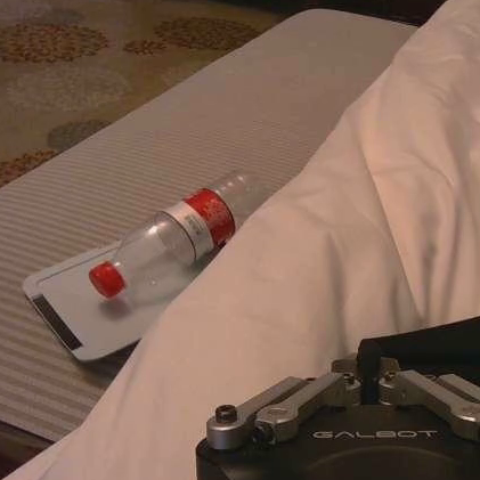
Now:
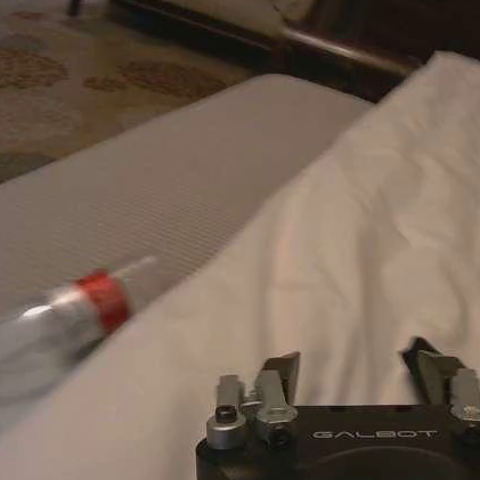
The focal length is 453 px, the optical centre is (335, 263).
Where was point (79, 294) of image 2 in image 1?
[189, 211]
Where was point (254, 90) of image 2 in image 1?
[297, 26]
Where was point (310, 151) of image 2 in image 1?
[362, 77]
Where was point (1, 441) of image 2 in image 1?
[196, 284]
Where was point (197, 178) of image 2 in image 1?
[261, 113]
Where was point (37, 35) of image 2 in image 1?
[72, 7]
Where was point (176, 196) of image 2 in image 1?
[245, 131]
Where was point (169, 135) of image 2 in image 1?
[226, 76]
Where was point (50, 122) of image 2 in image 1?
[102, 89]
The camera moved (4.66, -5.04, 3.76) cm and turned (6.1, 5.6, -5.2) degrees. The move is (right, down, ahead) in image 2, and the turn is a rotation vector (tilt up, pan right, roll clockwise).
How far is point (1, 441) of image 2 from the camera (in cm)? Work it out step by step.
Same point in image 1: (196, 284)
Lens distortion: small
With the camera's turn undone = (196, 284) rotated by (-6.1, -5.6, 5.2) degrees = (141, 319)
Parallax in x = 141 - 1 = 140 px
Pixels from centre = 141 - 335 = -194 px
Depth = (focal length · move right - pixels from centre · move ahead) / parallax = (453 · 4.66 - (-194) · 3.76) / 140 = (2110.98 - (-729.44)) / 140 = 2840.42 / 140 = 20.3 cm
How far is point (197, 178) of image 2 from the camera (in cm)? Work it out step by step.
Same point in image 1: (261, 113)
Lens distortion: small
With the camera's turn undone = (261, 113) rotated by (-6.1, -5.6, 5.2) degrees = (229, 155)
Parallax in x = 229 - 197 = 32 px
Pixels from centre = 229 - 335 = -106 px
Depth = (focal length · move right - pixels from centre · move ahead) / parallax = (453 · 4.66 - (-106) · 3.76) / 32 = (2110.98 - (-398.56)) / 32 = 2509.54 / 32 = 78.4 cm
